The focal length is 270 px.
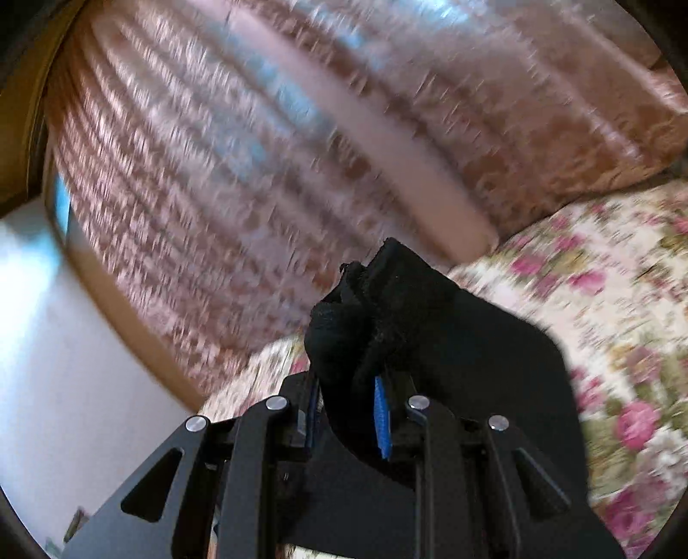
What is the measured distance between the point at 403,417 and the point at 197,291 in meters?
0.828

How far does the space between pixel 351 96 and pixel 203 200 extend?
0.441 metres

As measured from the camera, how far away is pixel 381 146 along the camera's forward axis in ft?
1.411

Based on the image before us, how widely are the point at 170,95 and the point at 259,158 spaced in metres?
0.348

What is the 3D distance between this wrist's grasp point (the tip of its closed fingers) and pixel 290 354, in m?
0.693

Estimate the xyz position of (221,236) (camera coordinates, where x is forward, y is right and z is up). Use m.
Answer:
(0.635, -0.320, 0.135)

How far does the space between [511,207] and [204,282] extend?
0.843m

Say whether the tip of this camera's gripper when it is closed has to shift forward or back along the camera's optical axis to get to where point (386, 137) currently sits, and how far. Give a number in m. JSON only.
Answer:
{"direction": "forward", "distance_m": 0.283}

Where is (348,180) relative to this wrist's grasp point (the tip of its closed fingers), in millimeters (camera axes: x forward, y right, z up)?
(388, 11, 259)

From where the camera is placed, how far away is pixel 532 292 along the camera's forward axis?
0.353 m

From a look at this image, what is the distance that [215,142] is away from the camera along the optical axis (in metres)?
0.503

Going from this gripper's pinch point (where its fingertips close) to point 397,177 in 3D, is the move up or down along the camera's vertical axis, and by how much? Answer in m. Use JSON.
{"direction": "up", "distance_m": 0.246}

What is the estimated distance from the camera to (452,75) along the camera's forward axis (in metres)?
0.333

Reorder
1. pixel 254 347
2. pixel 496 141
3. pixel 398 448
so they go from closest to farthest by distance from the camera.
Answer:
pixel 398 448
pixel 496 141
pixel 254 347

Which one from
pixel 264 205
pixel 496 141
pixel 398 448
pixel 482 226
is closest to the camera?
pixel 398 448

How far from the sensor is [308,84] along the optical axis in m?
0.388

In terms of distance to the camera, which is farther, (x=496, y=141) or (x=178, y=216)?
(x=178, y=216)

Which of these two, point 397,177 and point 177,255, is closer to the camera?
point 397,177

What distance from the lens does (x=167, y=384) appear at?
1.530m

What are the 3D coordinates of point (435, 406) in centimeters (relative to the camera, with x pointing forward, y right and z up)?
(7.4, 2.9, -3.7)

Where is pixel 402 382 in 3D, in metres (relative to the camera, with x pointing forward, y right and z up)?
(0.091, 0.022, -0.035)

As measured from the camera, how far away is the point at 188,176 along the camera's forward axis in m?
0.554

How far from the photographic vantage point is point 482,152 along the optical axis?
0.407m

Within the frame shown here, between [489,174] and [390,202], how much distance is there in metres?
0.224

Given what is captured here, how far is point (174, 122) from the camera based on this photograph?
1.569ft

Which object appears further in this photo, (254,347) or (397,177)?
(254,347)

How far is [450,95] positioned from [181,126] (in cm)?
61.9
